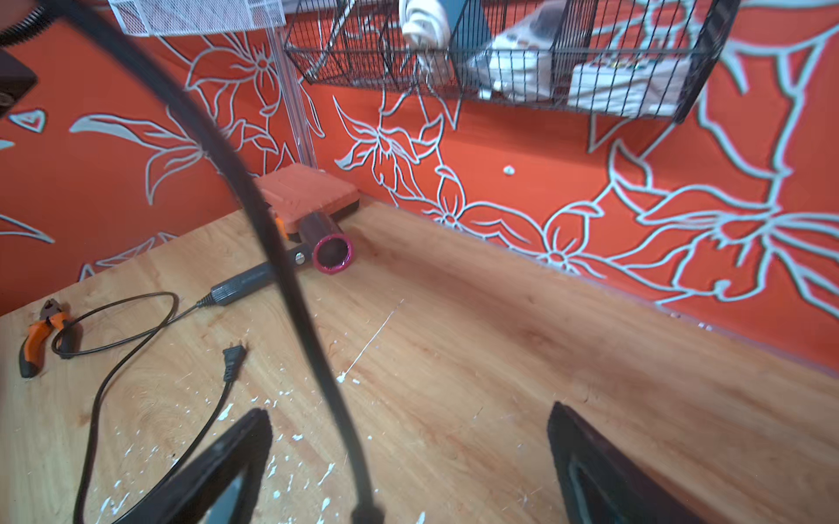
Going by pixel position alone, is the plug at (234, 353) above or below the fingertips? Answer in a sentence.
The plug at (234, 353) appears above the fingertips in the image.
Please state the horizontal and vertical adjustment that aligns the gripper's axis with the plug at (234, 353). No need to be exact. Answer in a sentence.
To line the gripper up with the plug at (234, 353) in its own frame, it should move 25cm to the left and 21cm down.
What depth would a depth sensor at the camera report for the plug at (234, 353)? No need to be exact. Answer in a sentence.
The camera depth at the plug at (234, 353) is 40cm.
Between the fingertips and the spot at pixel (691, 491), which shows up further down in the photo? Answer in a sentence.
In the photo, the spot at pixel (691, 491) appears further down.
